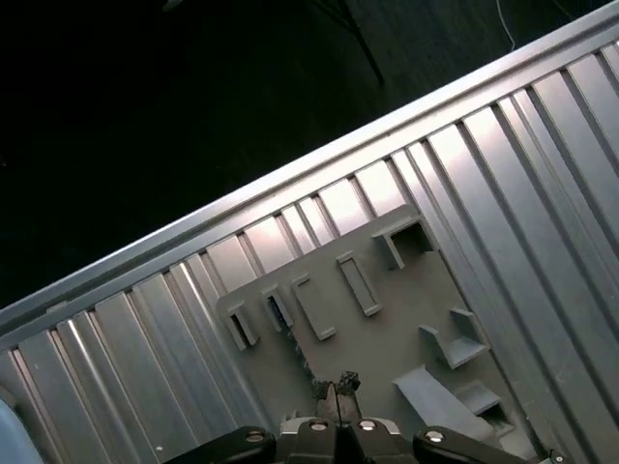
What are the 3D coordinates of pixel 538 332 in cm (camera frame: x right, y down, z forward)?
(22.0, 9.1, 36.3)

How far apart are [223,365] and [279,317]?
0.255ft

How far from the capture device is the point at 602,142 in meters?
0.372

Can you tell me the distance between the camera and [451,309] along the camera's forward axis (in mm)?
356

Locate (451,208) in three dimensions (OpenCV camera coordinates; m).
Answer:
(0.138, -0.028, 0.368)

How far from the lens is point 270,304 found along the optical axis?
1.094 feet

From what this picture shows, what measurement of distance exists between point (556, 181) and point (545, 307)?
0.123 metres

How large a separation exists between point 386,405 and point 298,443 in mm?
280

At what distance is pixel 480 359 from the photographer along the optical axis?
35.5cm

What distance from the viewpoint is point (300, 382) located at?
0.352 meters

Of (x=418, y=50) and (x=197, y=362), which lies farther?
(x=418, y=50)

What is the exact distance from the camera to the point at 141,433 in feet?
1.163

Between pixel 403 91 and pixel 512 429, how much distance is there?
1.099 m

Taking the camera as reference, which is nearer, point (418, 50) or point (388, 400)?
point (388, 400)

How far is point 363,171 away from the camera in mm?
371

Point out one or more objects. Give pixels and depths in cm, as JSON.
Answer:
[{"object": "fixture", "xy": [387, 330], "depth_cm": 35.5}]

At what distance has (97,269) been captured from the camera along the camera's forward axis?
0.361m

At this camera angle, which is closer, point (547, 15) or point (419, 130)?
point (419, 130)
